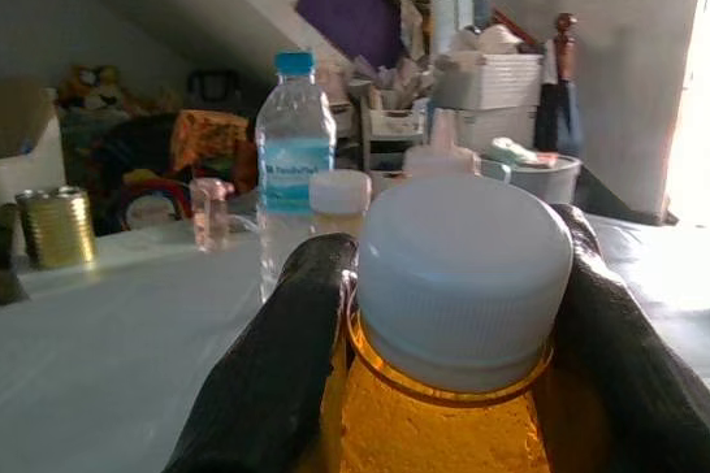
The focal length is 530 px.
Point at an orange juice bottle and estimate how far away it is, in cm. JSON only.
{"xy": [464, 256], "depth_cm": 6.4}
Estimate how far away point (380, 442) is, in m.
0.078
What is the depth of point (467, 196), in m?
0.077
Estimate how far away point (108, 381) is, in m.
0.355
